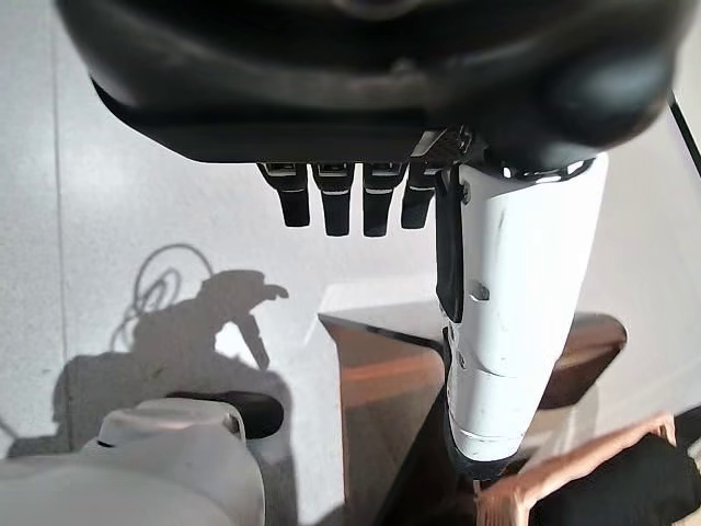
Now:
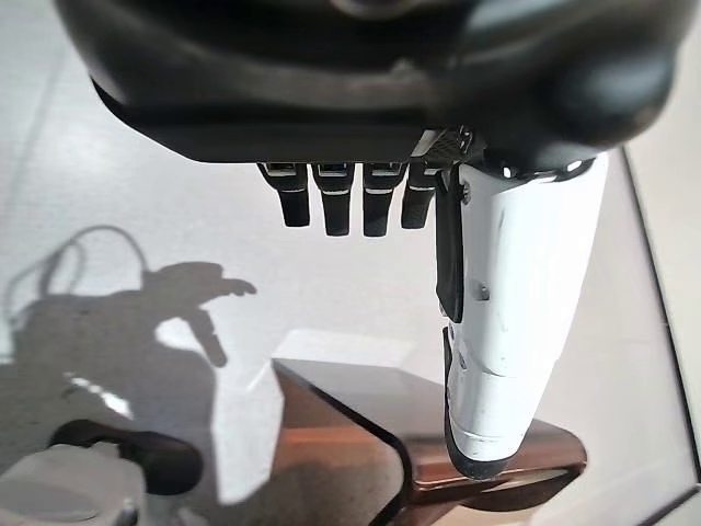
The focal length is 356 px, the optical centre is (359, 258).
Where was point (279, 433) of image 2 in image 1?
[340, 374]
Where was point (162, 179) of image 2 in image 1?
[179, 175]
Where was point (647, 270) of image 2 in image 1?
[684, 147]
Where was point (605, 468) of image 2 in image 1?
[663, 353]
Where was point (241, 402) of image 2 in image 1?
[301, 354]
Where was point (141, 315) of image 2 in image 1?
[197, 298]
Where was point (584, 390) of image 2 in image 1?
[630, 284]
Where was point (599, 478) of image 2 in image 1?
[659, 363]
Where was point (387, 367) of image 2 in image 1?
[425, 300]
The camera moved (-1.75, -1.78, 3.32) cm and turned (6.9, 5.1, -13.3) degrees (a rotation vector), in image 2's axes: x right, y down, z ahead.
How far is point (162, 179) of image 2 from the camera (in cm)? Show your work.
Same point in image 1: (179, 175)
Lens distortion: small
With the camera's turn undone = (179, 175) rotated by (-6.9, -5.1, 13.3) degrees = (163, 173)
Parallax in y = 173 - 179 = -6 px, too small to triangulate
Depth by eye ~ 56.9 cm
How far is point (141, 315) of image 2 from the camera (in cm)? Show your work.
Same point in image 1: (197, 298)
Lens distortion: small
With the camera's turn undone = (197, 298) rotated by (-6.9, -5.1, 13.3) degrees = (144, 300)
Parallax in y = 300 - 315 = -15 px
Pixels from centre = 300 - 258 = 42 px
Depth = (focal length * move down - pixels from centre * move ahead) / parallax = (356 * (-1.78) - 42 * 3.32) / (-15) = (-633.68 - 139.44) / (-15) = -773.12 / (-15) = 51.5 cm
